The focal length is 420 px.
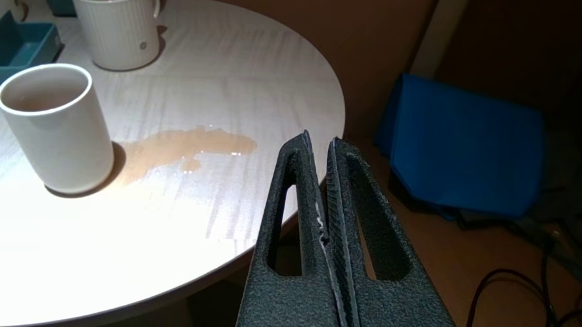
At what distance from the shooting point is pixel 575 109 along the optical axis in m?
0.843

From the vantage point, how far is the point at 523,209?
754 millimetres

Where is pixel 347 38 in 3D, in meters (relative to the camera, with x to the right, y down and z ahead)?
(0.112, -0.253, 0.843)

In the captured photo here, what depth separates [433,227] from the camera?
2.520ft

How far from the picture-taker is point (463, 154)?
0.778 meters

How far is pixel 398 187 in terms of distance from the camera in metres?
0.831

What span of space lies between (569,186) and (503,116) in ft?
0.589

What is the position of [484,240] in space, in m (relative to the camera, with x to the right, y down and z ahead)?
(0.346, 0.138, 0.748)

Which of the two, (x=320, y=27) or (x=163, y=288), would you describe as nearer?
(x=163, y=288)

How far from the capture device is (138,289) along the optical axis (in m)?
0.327

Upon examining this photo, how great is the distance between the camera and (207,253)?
0.354m

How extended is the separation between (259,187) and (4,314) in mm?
227

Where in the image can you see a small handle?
(157, 1)

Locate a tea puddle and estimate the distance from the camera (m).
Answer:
(186, 147), 0.450 m

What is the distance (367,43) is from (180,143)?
20.97 inches

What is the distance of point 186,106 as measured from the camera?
1.648ft

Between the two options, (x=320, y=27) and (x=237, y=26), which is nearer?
(x=237, y=26)

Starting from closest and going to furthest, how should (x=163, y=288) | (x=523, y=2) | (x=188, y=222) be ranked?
(x=163, y=288), (x=188, y=222), (x=523, y=2)

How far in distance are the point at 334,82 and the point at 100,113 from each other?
0.293m
